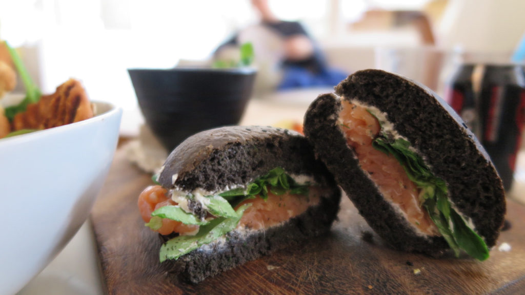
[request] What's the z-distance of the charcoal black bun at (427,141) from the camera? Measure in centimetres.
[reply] The charcoal black bun at (427,141) sits about 21.5 cm away.
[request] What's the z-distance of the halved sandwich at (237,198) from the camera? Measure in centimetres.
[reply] The halved sandwich at (237,198) sits about 22.7 cm away.
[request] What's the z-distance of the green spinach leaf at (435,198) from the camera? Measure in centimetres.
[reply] The green spinach leaf at (435,198) sits about 23.0 cm away.
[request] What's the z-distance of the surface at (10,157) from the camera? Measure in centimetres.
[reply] The surface at (10,157) sits about 14.6 cm away.
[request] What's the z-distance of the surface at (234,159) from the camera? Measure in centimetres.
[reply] The surface at (234,159) sits about 21.4 cm away.
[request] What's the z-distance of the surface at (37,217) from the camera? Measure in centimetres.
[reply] The surface at (37,217) sits about 16.3 cm away.
